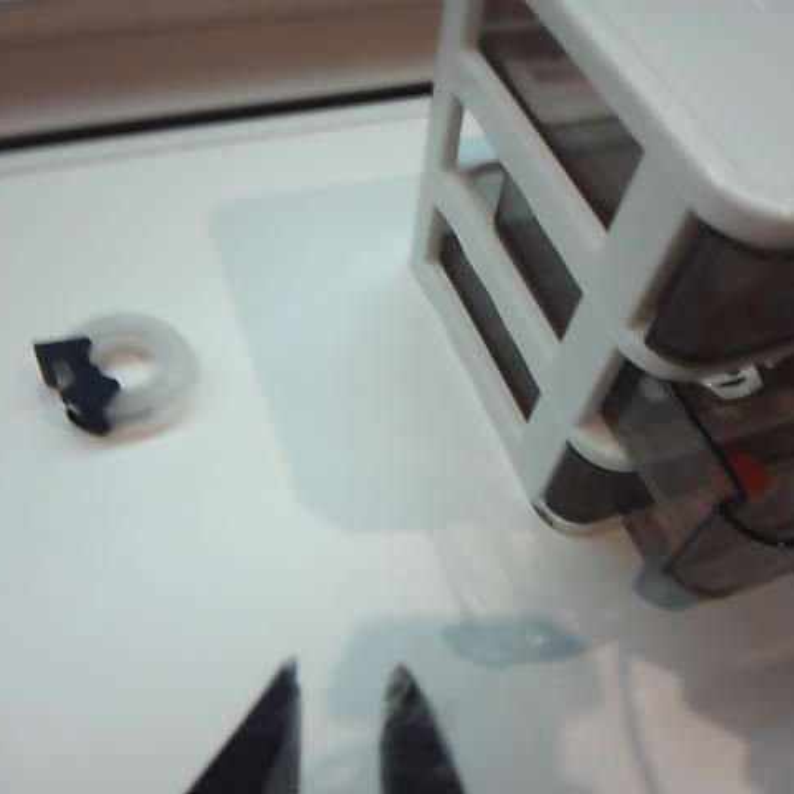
The gap between the jaw tips and the black clip at (85, 387) is about 0.227 meters.
